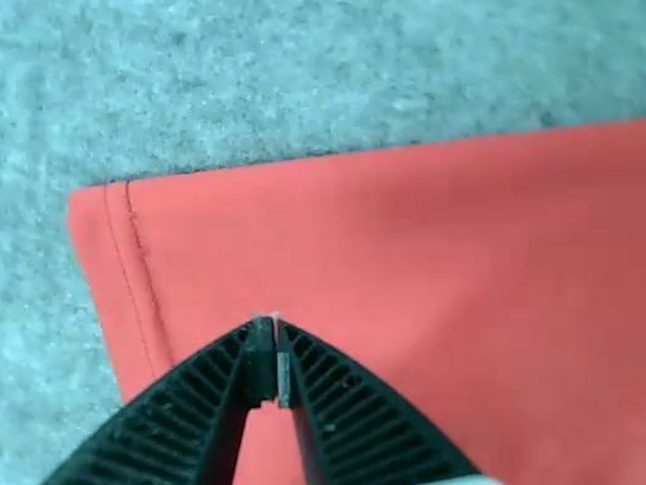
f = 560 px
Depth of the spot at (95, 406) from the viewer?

roughly 7.6 inches

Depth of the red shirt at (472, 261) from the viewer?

roughly 7.3 inches

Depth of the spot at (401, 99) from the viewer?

roughly 7.2 inches

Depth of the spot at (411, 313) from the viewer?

roughly 7.4 inches

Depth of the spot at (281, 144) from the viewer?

roughly 7.1 inches

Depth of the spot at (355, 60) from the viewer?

roughly 7.0 inches

